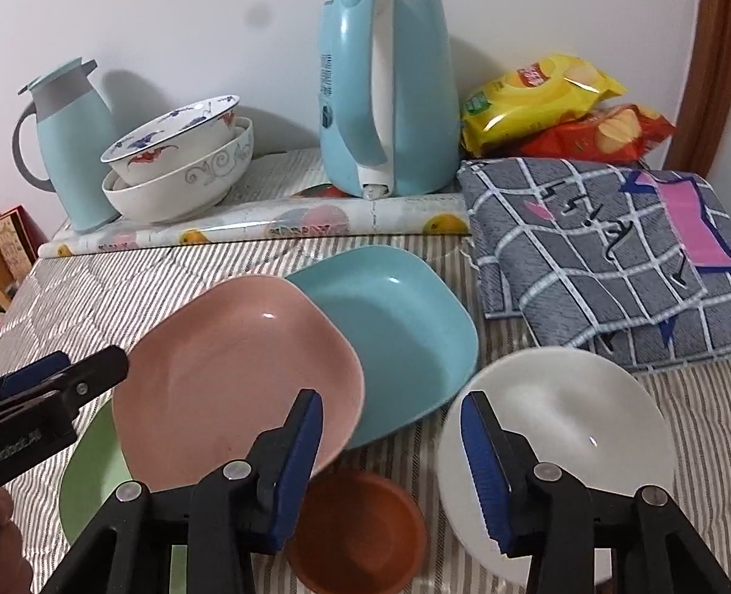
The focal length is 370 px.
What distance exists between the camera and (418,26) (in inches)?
9.72

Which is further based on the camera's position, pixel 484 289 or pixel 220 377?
pixel 484 289

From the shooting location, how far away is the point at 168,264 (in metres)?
0.350

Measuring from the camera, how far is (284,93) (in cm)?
42.5

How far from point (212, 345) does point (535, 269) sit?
211 millimetres

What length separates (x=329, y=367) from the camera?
19.5 centimetres

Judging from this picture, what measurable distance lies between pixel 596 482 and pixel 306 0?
1.703 ft

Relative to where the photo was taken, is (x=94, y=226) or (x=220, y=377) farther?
(x=94, y=226)

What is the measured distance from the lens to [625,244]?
237mm

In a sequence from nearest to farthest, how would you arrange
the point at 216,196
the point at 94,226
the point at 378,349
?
the point at 378,349
the point at 216,196
the point at 94,226

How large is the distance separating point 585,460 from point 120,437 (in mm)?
260

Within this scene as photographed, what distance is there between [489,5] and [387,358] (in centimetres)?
40.2

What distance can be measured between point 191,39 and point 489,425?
1.733 feet

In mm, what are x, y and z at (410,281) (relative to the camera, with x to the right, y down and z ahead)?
(33, -12, 272)

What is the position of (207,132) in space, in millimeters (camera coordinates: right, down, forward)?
(-162, -166, 329)

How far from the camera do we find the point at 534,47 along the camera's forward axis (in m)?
0.341

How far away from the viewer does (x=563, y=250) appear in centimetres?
22.3

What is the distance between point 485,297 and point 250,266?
0.206 m

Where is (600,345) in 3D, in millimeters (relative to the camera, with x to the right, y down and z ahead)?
(160, 33, 217)

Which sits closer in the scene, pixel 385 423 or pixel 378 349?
pixel 385 423

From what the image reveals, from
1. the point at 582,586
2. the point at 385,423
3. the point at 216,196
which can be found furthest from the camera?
the point at 216,196

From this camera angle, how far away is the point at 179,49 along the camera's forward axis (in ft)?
1.216

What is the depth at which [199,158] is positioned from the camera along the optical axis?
340mm
